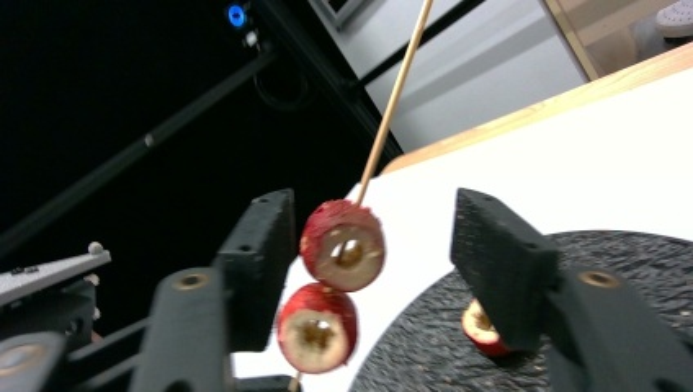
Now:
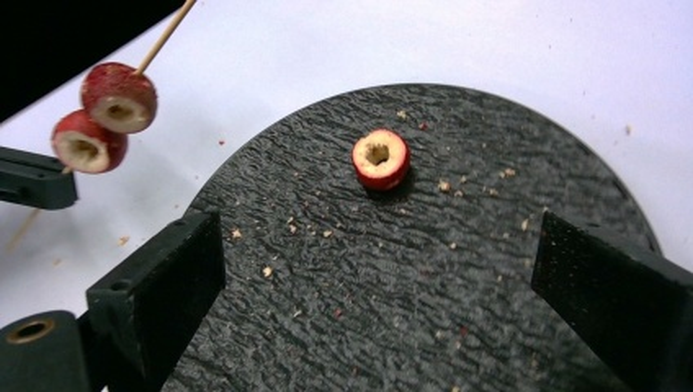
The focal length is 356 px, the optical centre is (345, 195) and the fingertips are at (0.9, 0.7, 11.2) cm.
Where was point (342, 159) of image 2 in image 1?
[456, 338]
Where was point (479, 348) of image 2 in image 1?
out of view
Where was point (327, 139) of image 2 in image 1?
[437, 325]
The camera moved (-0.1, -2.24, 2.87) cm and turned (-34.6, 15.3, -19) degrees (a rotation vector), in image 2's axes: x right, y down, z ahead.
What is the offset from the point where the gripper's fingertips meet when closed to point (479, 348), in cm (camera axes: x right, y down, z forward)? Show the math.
Same point in image 1: out of view, so can't triangulate
Estimated depth ~ 13.1 cm
Right of the camera = (x - centre x) * depth / focal length = (479 - 345) * 13.1 / 356 = 4.9 cm
Down from the camera = (y - centre y) * depth / focal length = (348 - 195) * 13.1 / 356 = 5.6 cm
Offset = (right, down, depth) - fingertips = (4.9, 5.6, 13.1) - (0.9, 0.7, 11.2) = (4.0, 4.9, 1.9) cm
Would closing now pinch that exact spot? no
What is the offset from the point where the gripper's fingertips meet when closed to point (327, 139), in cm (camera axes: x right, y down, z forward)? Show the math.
Same point in image 1: (437, 325)
Lens distortion: small
With the camera's turn undone = (437, 325) rotated by (34.6, -15.3, 19) degrees = (328, 111)
Disparity in y = 111 - 139 = -28 px
Pixels from centre = 111 - 195 = -84 px
Depth = (focal length * move down - pixels from centre * move ahead) / disparity = (356 * (-2.24) - (-84) * 2.87) / (-28) = (-797.44 - (-241.08)) / (-28) = -556.36 / (-28) = 19.9 cm
Right of the camera = (x - centre x) * depth / focal length = (327 - 345) * 19.9 / 356 = -1.0 cm
Down from the camera = (y - centre y) * depth / focal length = (139 - 195) * 19.9 / 356 = -3.1 cm
Offset = (right, down, depth) - fingertips = (-1.0, -3.1, 19.9) - (0.9, 0.7, 11.2) = (-1.9, -3.8, 8.7) cm
Would closing now pinch that exact spot? no
